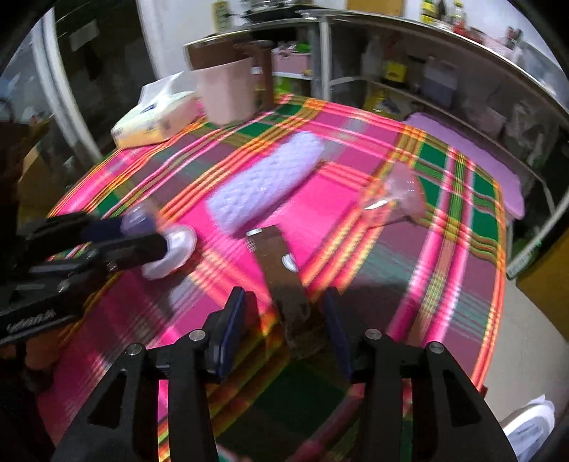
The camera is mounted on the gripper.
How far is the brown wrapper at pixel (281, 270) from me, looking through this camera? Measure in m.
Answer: About 0.131 m
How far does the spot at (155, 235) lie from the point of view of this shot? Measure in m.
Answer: About 0.111 m
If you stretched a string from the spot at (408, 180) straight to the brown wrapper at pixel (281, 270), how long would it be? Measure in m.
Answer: About 0.107 m
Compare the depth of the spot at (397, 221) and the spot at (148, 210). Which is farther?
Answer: The spot at (397, 221)
